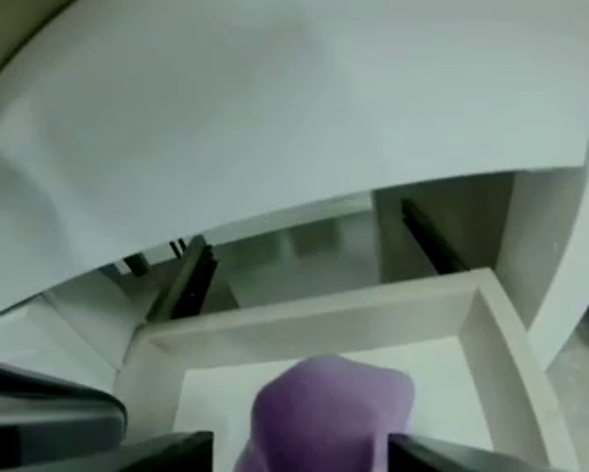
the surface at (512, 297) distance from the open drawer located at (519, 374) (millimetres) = 61
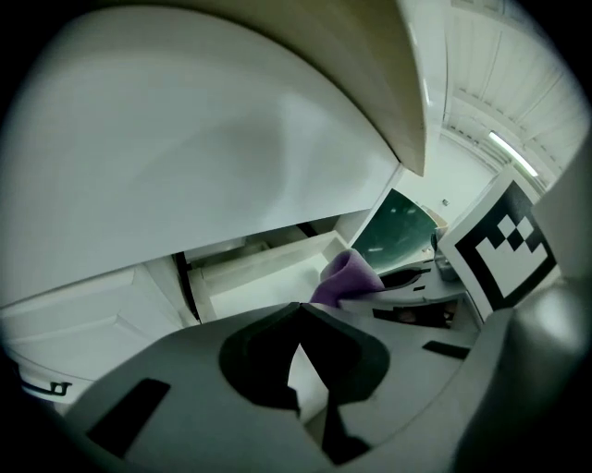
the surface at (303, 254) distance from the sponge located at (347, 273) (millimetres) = 111
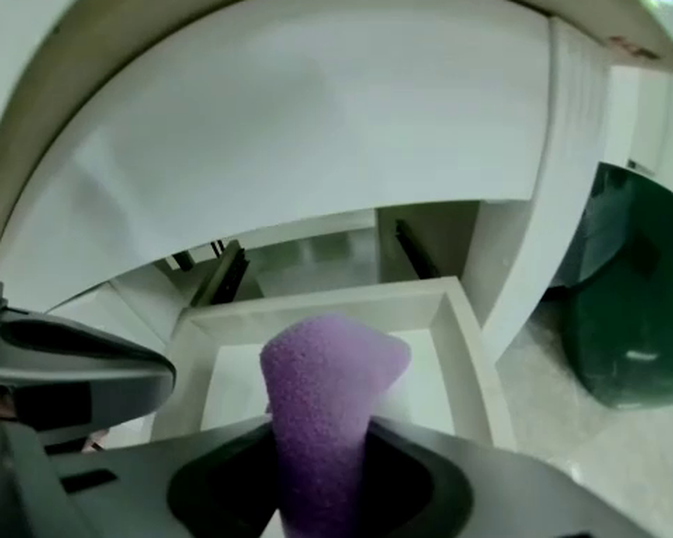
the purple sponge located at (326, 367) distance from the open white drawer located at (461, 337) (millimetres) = 103
